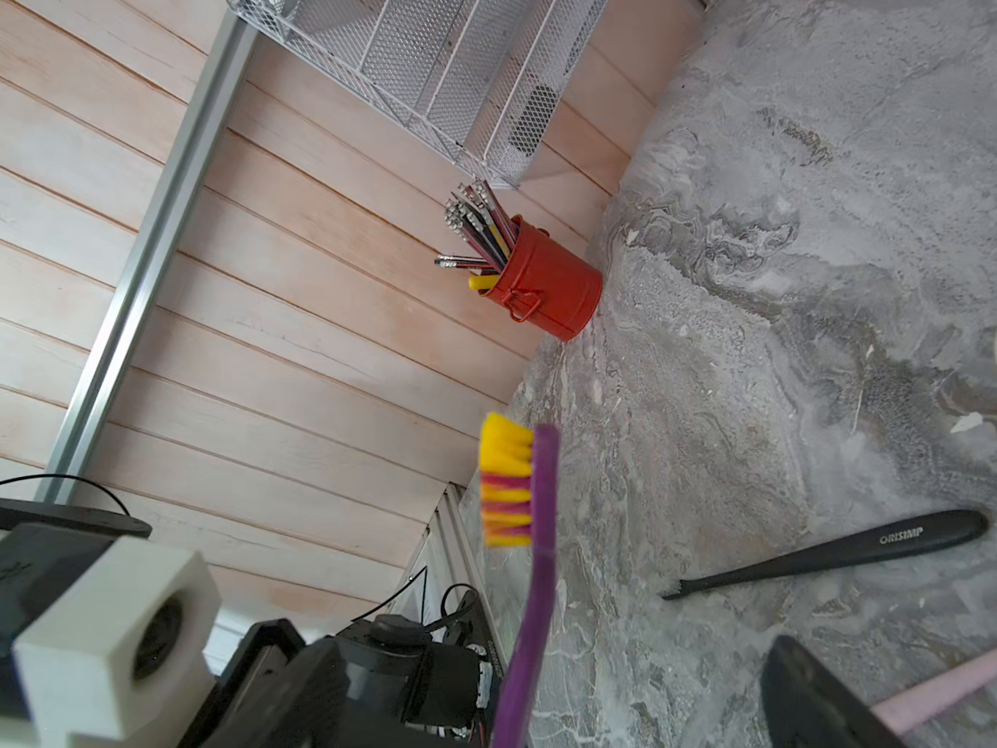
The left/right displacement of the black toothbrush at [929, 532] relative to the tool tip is one hundred sixty-seven millimetres right.
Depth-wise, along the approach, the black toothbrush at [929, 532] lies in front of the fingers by one hundred ten millimetres.
